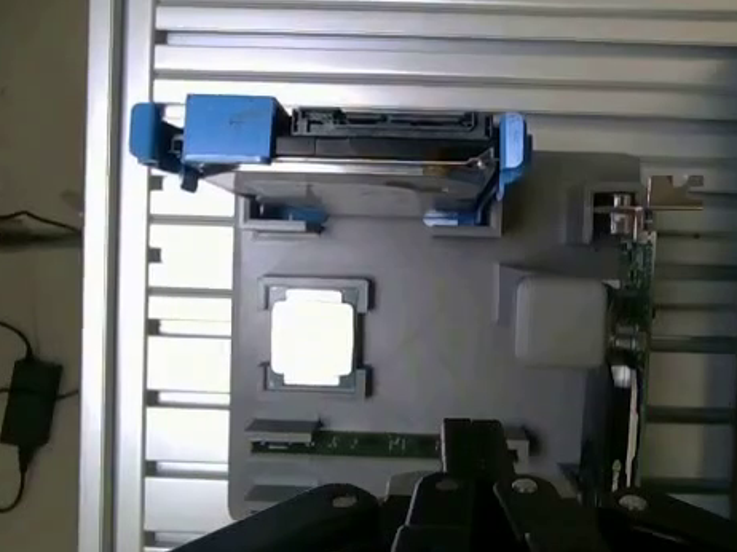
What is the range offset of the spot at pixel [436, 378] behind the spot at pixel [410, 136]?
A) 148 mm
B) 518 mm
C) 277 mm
A)
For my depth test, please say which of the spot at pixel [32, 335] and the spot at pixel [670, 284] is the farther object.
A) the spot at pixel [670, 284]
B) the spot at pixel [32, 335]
B)
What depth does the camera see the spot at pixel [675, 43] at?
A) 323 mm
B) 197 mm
A)
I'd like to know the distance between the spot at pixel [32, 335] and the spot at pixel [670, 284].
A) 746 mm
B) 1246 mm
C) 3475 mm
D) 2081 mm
B)
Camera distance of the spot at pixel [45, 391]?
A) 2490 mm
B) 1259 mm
B)
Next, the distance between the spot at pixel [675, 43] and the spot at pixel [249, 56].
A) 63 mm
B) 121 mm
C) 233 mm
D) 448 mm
C)
